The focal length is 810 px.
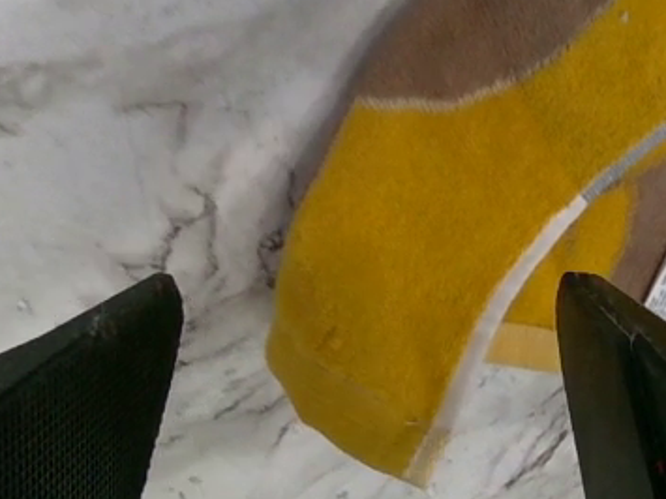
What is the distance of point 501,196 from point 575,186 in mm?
27

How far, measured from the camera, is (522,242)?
24.0cm

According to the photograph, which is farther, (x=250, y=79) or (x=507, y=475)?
(x=507, y=475)

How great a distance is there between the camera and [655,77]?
0.785 feet

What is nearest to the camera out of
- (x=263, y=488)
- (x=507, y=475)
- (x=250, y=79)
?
(x=250, y=79)

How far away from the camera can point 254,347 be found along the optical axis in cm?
25.0

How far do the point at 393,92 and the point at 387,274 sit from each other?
5.0 cm

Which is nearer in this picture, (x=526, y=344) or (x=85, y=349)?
(x=85, y=349)

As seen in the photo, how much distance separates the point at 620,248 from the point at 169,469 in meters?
0.161

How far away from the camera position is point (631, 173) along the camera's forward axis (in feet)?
0.836

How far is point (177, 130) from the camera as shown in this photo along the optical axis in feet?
0.713

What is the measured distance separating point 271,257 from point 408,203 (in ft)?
0.143

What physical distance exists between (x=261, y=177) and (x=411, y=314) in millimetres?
56

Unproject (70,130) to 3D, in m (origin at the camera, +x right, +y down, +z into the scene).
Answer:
(-0.066, -0.030, 0.211)

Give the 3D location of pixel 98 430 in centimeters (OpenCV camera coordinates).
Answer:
(-3.1, 2.4, 11.4)

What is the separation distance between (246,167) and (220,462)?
9.7cm

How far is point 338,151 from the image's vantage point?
223mm

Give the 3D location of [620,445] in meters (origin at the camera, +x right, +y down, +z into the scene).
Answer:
(0.039, 0.026, 0.109)

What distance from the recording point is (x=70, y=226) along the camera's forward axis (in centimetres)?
22.1

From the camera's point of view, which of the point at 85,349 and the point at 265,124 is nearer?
the point at 85,349

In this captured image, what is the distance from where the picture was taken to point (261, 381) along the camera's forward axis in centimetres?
25.6

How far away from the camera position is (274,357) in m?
0.228

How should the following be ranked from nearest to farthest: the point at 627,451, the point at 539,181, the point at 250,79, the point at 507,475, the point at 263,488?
the point at 627,451
the point at 250,79
the point at 539,181
the point at 263,488
the point at 507,475
